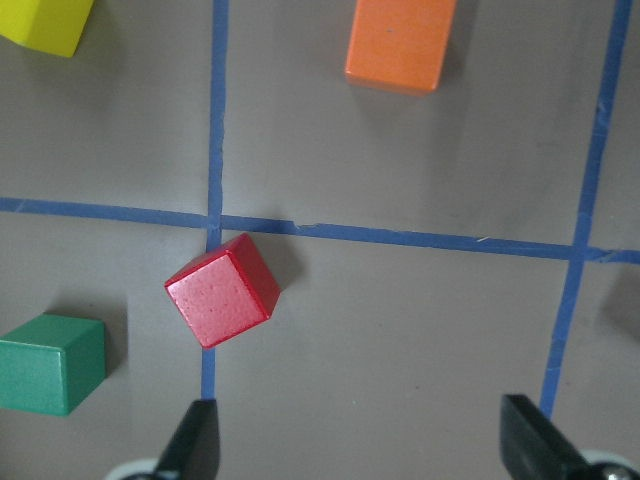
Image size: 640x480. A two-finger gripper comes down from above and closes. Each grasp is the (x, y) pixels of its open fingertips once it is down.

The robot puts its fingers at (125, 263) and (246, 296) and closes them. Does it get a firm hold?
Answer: No

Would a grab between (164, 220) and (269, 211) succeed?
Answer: No

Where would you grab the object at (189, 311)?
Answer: [[176, 316], [286, 257]]

